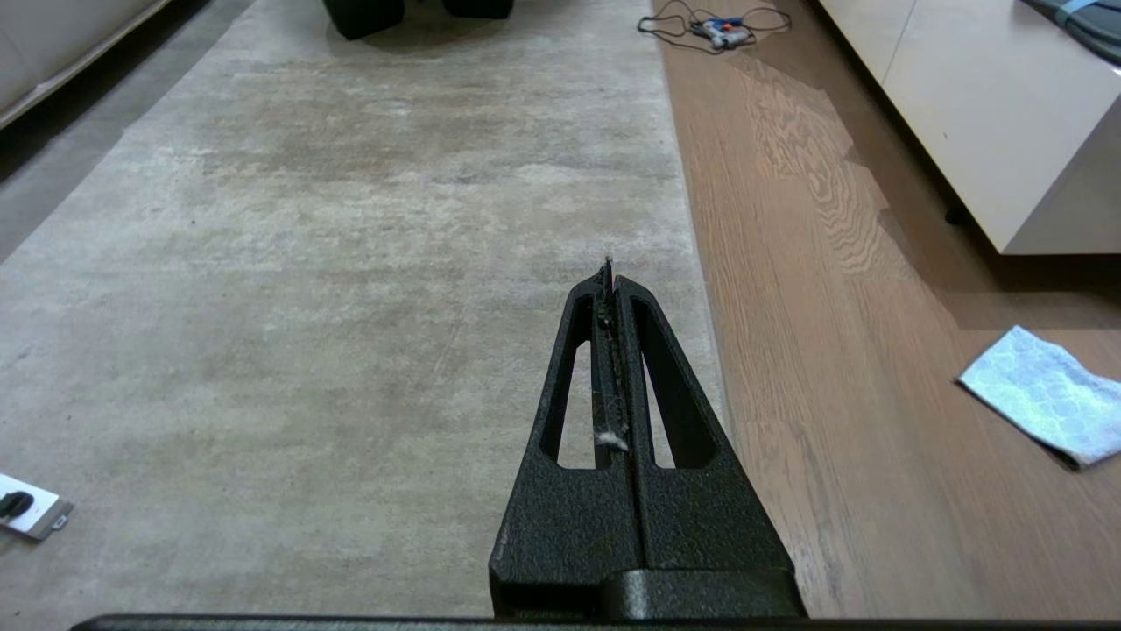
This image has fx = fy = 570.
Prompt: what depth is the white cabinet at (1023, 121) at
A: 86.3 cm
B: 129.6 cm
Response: A

